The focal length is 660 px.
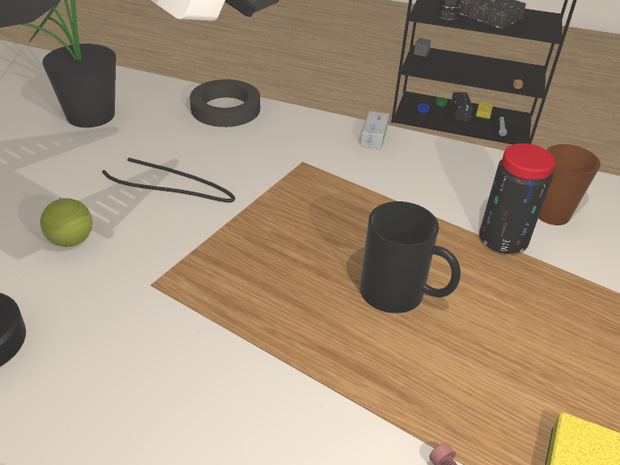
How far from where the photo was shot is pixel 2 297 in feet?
2.306

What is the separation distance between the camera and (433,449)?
0.627 metres

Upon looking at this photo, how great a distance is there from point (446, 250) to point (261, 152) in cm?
39.2

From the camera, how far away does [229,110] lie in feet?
3.425

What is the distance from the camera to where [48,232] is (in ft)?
2.582

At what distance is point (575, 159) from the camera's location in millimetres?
888

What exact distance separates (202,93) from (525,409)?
0.705 metres

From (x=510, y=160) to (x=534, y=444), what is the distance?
32.0 centimetres

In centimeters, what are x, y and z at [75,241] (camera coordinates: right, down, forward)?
(-28.8, 1.1, 79.9)

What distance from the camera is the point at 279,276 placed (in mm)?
796

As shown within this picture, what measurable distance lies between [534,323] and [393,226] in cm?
19.5

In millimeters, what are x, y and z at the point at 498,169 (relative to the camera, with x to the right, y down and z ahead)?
(226, -75, 795)

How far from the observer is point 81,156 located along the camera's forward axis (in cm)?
97.2

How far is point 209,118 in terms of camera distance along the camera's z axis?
3.427 feet

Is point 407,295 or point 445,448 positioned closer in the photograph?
point 445,448

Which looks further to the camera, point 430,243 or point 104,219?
point 104,219

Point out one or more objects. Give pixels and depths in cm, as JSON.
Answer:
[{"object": "cup", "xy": [567, 182], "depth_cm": 84.3}, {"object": "jar", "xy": [517, 198], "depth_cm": 78.4}, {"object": "bolt", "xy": [447, 461], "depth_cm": 59.9}]

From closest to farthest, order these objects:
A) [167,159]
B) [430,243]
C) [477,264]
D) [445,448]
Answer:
[445,448]
[430,243]
[477,264]
[167,159]
